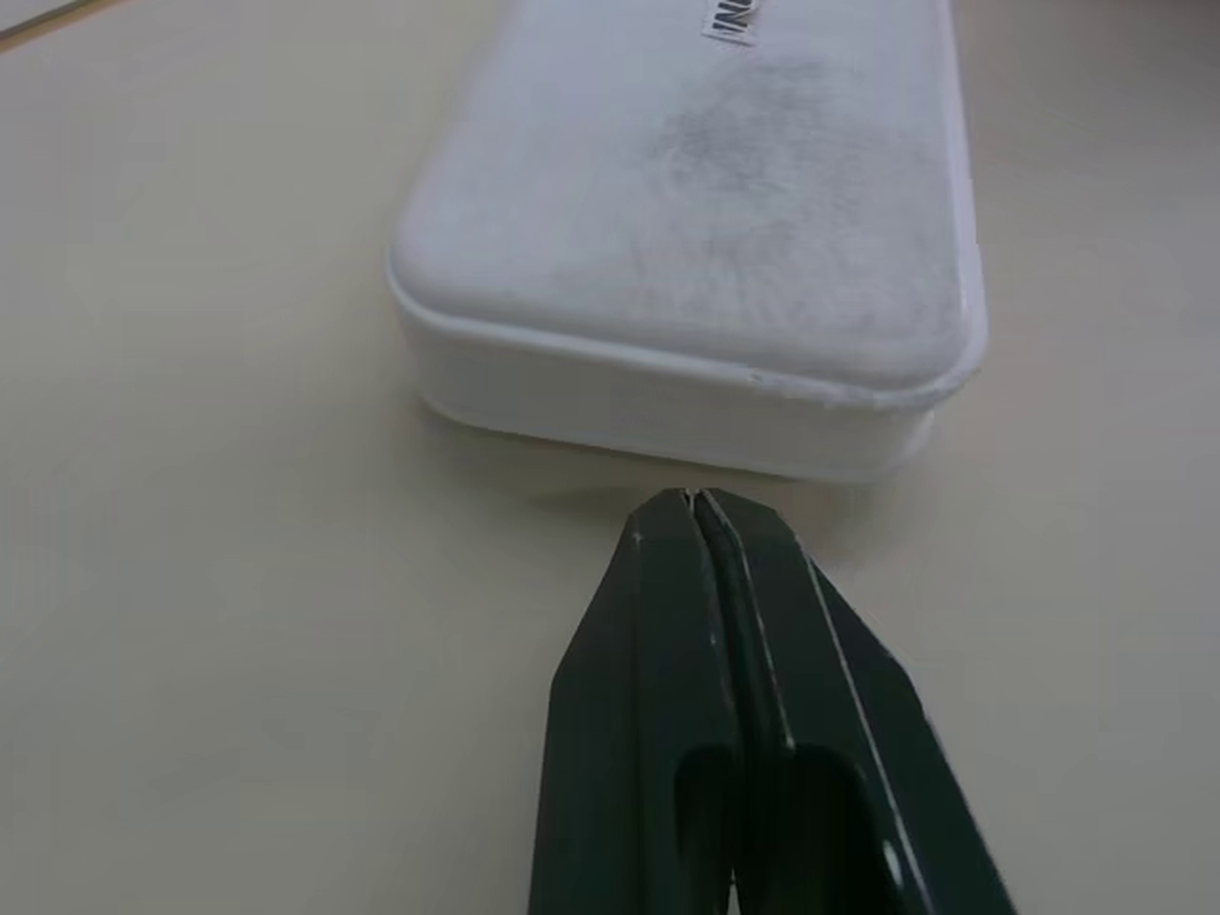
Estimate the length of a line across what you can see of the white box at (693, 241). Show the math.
True size ≈ 7.2 cm
Opposite edges: (393, 241), (975, 241)
Apparent size = 975 − 393 = 582 px
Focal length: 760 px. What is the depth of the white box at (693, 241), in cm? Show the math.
Distance from the camera = focal length × true size / apparent size = 760 × 7.2 / 582 = 9.4 cm
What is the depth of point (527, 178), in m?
0.095
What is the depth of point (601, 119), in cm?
10.2
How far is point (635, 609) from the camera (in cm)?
6.6
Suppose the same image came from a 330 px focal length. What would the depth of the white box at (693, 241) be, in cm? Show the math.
Distance from the camera = focal length × true size / apparent size = 330 × 7.2 / 582 = 4.1 cm
